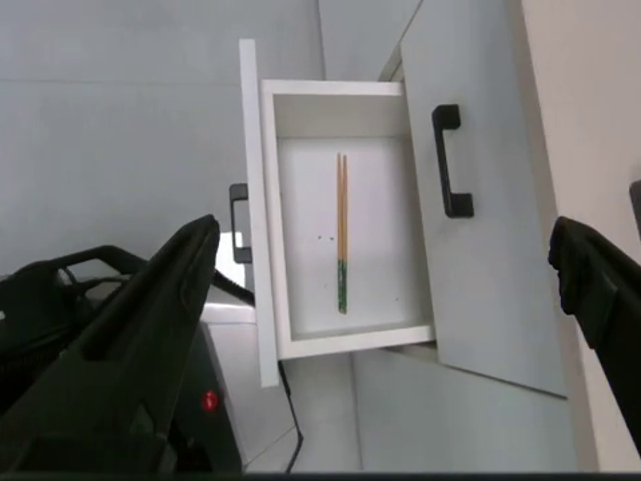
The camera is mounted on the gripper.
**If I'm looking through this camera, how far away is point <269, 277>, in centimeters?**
45.0 centimeters

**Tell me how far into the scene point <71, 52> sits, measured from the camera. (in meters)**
1.026 meters

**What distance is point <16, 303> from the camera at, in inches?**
25.5 inches

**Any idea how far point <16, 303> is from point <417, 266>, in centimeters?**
57.8 centimeters

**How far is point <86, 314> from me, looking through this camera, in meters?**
0.689 meters

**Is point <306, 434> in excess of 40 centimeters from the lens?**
yes

